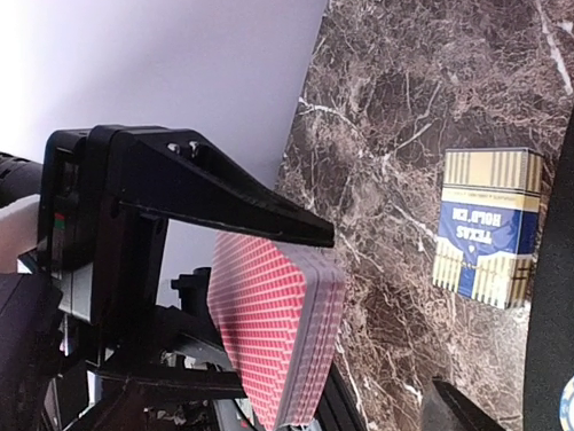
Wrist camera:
Give the depth of the surface at (304, 381) relative to the camera.
117 mm
Are the camera and the surface at (60, 226) separated by more than 80 mm? (Y/N)
Y
So which is further, the surface at (417, 383) or the surface at (481, 122)?
the surface at (417, 383)
The surface at (63, 78) or the surface at (12, 292), farther from camera?
the surface at (63, 78)
distance from camera to the surface at (312, 189)?
471 mm
